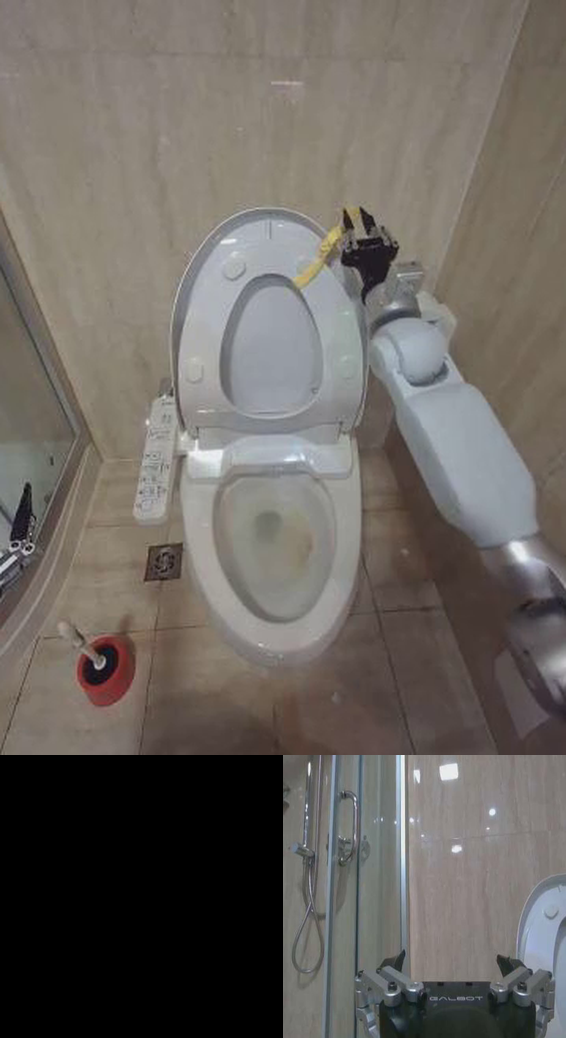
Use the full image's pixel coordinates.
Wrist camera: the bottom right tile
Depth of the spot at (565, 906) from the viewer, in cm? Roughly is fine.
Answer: 54 centimetres
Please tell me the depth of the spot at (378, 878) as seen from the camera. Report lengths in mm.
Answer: 693 millimetres
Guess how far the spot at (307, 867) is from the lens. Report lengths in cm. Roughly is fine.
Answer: 95 centimetres
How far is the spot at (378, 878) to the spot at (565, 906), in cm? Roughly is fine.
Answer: 61 centimetres
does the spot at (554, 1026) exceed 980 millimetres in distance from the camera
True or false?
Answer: false
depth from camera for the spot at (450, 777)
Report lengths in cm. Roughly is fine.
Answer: 95 centimetres
